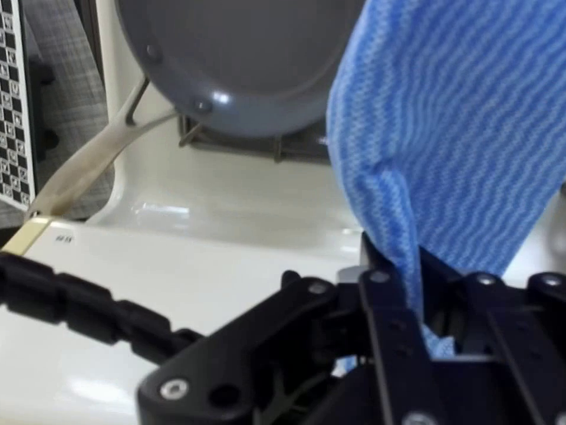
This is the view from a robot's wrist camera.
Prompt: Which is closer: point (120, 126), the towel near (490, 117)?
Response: towel near (490, 117)

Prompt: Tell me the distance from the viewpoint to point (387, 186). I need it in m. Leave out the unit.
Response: 0.13

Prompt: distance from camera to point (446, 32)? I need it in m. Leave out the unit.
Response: 0.13

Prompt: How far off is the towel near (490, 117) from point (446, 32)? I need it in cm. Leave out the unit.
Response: 3

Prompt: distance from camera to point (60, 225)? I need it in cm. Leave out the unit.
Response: 36

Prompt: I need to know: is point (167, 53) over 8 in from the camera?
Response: Yes.

